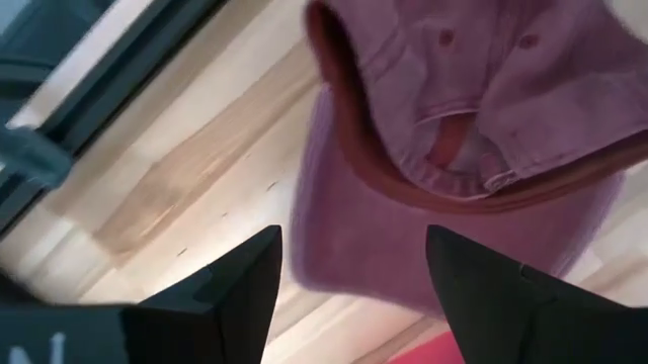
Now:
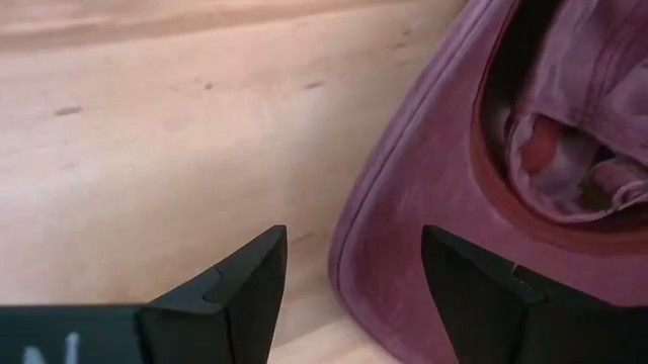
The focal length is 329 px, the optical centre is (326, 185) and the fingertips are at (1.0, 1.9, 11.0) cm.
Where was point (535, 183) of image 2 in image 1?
[445, 177]
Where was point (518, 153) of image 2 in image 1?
[421, 162]
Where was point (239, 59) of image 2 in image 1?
[230, 193]
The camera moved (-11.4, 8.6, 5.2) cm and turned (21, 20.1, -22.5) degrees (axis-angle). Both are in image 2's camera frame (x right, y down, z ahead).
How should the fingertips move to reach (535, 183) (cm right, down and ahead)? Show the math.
Match in image 1: (445, 177)
Lens distortion: small
Corrected for the turn = (445, 177) rotated by (-21, -20.1, 22.5) degrees = (300, 323)
Disparity in x = 300 - 535 = -235 px
Pixels from centre = 300 - 326 = -26 px
Depth = (focal length * move right - pixels from centre * move ahead) / disparity = (329 * (-11.4) - (-26) * 5.2) / (-235) = (-3750.6 - (-135.2)) / (-235) = -3615.4 / (-235) = 15.4 cm
Right of the camera = (x - centre x) * depth / focal length = (535 - 326) * 15.4 / 329 = 9.8 cm
Down from the camera = (y - centre y) * depth / focal length = (183 - 185) * 15.4 / 329 = -0.1 cm
From the fingertips = (right, down, depth) - fingertips = (9.8, -0.1, 15.4) - (1.0, 1.9, 11.0) = (8.8, -2.0, 4.4) cm
Is that point where the fingertips would close? no
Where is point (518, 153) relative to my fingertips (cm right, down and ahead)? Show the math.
Match in image 1: (421, 162)
Lens distortion: small
Corrected for the turn = (421, 162) rotated by (-21, -20.1, 22.5) degrees = (284, 299)
Disparity in x = 284 - 518 = -234 px
Pixels from centre = 284 - 326 = -42 px
Depth = (focal length * move right - pixels from centre * move ahead) / disparity = (329 * (-11.4) - (-42) * 5.2) / (-234) = (-3750.6 - (-218.4)) / (-234) = -3532.2 / (-234) = 15.1 cm
Right of the camera = (x - centre x) * depth / focal length = (518 - 326) * 15.1 / 329 = 8.8 cm
Down from the camera = (y - centre y) * depth / focal length = (153 - 185) * 15.1 / 329 = -1.5 cm
From the fingertips = (right, down, depth) - fingertips = (8.8, -1.5, 15.1) - (1.0, 1.9, 11.0) = (7.8, -3.4, 4.1) cm
Is that point where the fingertips would close? no
